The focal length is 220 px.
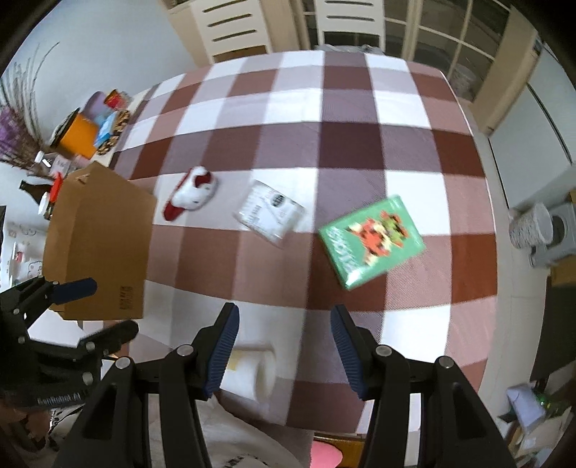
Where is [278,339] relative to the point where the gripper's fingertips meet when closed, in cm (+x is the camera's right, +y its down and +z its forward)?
(-0.7, 6.6, 11.1)

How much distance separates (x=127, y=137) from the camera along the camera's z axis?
392mm

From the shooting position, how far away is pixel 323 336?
232 mm

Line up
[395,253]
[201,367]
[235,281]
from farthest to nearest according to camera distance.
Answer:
[235,281] > [395,253] > [201,367]

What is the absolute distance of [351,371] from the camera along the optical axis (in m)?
0.079

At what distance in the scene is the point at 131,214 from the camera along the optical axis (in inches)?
10.42

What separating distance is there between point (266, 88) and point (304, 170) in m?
0.206

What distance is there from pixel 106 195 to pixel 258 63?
40.1cm

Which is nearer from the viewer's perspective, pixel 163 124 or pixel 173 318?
pixel 173 318

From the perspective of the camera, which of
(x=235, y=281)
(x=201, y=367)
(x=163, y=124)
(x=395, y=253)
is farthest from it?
(x=163, y=124)

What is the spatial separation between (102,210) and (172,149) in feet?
0.609

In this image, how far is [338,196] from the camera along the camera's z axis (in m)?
0.260

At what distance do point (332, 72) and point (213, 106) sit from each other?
233mm

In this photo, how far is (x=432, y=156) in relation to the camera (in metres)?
0.245

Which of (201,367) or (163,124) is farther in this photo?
(163,124)

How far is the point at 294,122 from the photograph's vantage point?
0.297 metres

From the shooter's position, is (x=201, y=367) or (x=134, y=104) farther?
(x=134, y=104)

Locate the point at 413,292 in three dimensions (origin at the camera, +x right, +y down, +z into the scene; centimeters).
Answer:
(14.8, 4.9, 22.1)

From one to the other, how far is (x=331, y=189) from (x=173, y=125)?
341 millimetres

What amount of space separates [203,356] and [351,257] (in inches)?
6.61

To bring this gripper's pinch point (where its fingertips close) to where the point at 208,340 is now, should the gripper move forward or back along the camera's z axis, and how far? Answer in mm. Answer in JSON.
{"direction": "back", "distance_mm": 44}

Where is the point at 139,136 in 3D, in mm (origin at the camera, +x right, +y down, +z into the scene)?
(-328, -257, 379)

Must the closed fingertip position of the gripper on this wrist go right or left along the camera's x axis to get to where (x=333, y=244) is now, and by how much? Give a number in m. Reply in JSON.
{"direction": "right", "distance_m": 0.048}

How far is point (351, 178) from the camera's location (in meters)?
0.262

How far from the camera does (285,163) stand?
28.4cm

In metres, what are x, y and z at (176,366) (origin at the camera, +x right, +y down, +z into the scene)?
(-0.039, 0.043, 0.066)

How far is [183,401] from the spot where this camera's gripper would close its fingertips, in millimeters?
85
